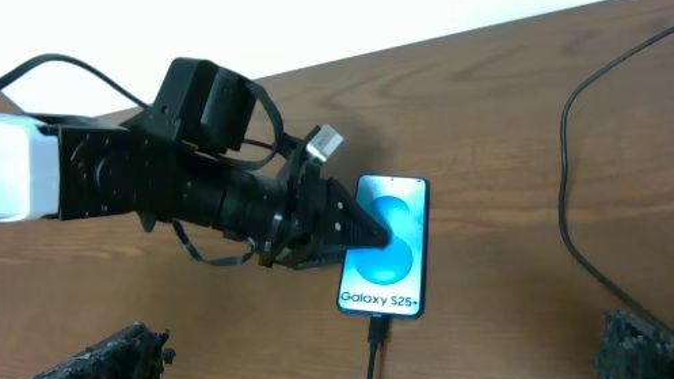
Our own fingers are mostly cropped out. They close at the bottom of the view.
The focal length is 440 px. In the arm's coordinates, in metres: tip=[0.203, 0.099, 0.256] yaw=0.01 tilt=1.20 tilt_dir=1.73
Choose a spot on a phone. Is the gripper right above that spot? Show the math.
Phone: pixel (381, 288)
Spot straight below the gripper: below the image
Gap right in the image ~ -0.079 m
Gap up in the image ~ 0.179 m
Image right, in the arm's axes = (cos(yaw), sin(yaw)) = (cos(0.01), sin(0.01)) = (1.000, 0.010)
Image up, in the arm's axes = (-sin(yaw), cos(yaw)) = (-0.010, 1.000)
Move = gap right * image right + gap up * image up = -0.079 * (1.000, 0.010) + 0.179 * (-0.010, 1.000) = (-0.081, 0.178) m
Target = tip + move = (0.203, 0.099) + (-0.081, 0.178) = (0.122, 0.277) m
Length of the move = sqrt((-0.081)**2 + 0.178**2) = 0.196 m
Lined up (within 0.02 m)? 0.196 >= 0.02, so no
